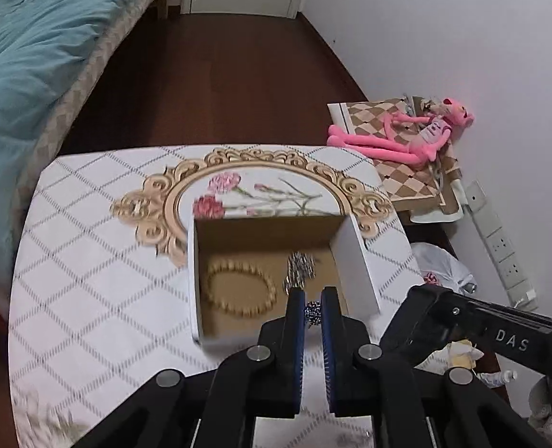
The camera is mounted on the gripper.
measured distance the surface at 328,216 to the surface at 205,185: 7 inches
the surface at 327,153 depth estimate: 19 inches
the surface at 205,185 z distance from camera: 16 inches
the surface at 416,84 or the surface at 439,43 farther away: The surface at 416,84
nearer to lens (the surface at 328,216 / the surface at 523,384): The surface at 328,216
